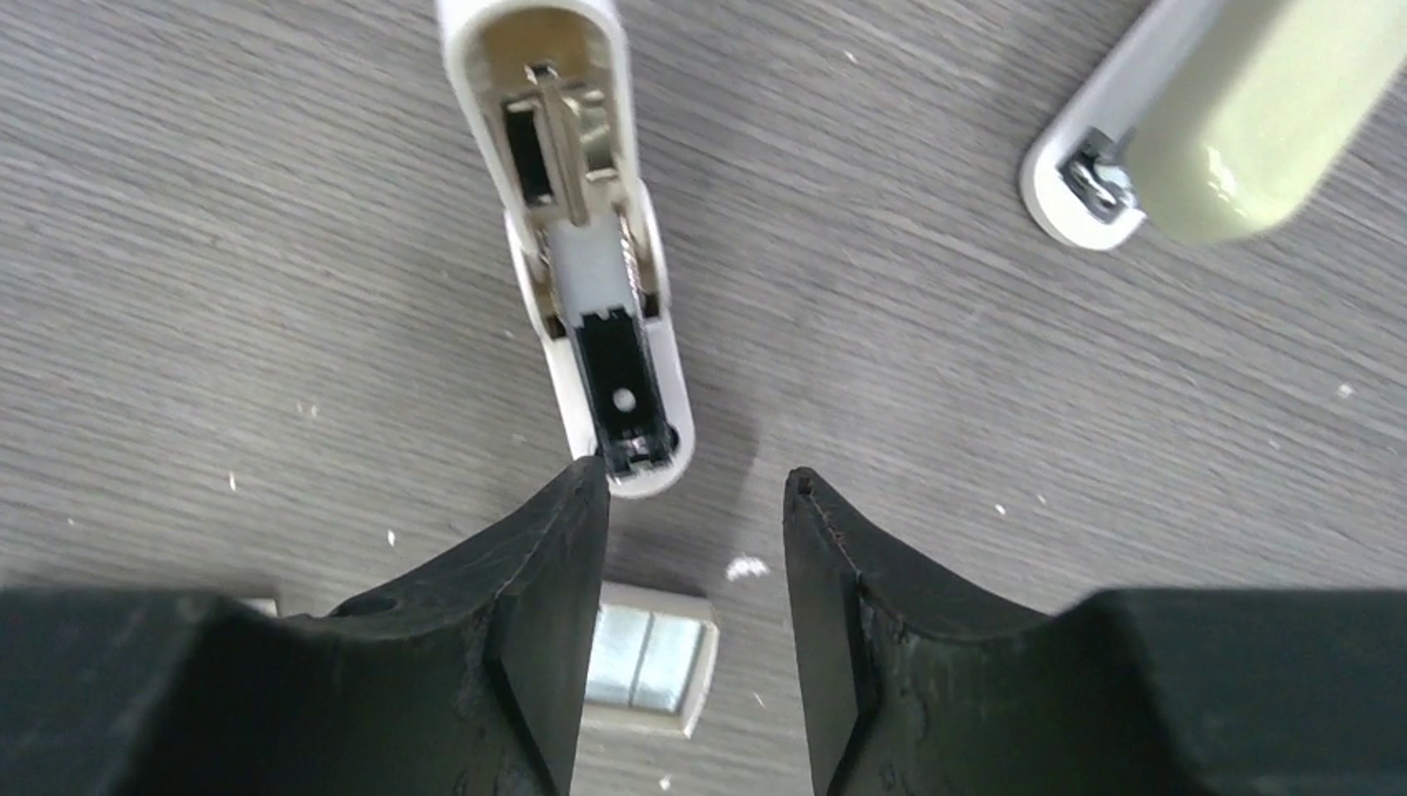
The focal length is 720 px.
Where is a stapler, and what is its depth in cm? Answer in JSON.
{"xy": [535, 50], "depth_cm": 10.2}
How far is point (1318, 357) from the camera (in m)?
0.191
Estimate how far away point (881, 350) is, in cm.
17.1
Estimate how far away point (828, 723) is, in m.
0.093
